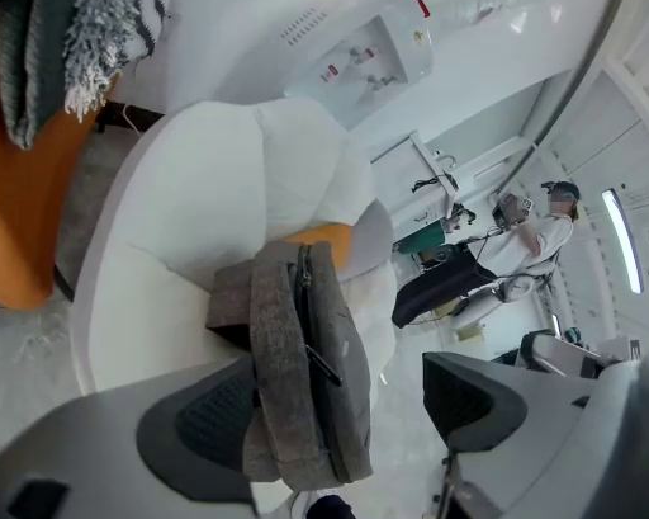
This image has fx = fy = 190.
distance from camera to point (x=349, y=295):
2 feet
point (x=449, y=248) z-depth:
10 feet
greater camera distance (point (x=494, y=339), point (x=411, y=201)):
point (x=494, y=339)
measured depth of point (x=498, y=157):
7 feet
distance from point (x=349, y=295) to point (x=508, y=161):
14 feet
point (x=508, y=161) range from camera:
8 feet
